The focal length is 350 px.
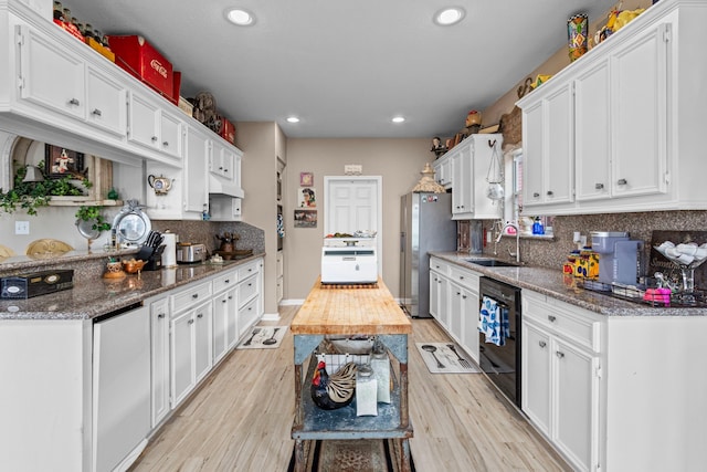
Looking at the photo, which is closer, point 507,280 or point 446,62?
point 507,280

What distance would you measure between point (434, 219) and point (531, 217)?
1.59m

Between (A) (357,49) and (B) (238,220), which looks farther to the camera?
(B) (238,220)

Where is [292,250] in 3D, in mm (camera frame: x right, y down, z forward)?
(-967, 227, 5465)

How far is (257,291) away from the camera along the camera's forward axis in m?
4.41

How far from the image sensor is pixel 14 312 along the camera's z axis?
58.7 inches

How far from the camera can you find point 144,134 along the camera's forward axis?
252 centimetres

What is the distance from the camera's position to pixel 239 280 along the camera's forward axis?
3664 millimetres

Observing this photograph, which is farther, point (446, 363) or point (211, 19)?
point (446, 363)

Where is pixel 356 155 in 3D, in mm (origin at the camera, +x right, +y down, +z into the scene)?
(44, -1281, 5504)

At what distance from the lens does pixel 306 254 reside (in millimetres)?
5457

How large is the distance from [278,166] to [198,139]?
5.41ft

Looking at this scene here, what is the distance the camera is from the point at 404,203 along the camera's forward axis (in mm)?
5098

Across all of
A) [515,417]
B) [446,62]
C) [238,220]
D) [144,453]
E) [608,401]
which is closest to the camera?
[608,401]

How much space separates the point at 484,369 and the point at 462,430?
753 mm

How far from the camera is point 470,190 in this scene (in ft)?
13.0

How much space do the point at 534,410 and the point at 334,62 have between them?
298 centimetres

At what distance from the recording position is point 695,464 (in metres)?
1.50

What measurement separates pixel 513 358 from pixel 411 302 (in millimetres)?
2541

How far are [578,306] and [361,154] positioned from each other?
428 centimetres

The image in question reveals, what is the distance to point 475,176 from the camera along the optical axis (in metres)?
3.84

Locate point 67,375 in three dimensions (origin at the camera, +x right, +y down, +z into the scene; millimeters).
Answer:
(-1229, 599, 1490)

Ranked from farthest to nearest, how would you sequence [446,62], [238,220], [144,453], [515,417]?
[238,220], [446,62], [515,417], [144,453]
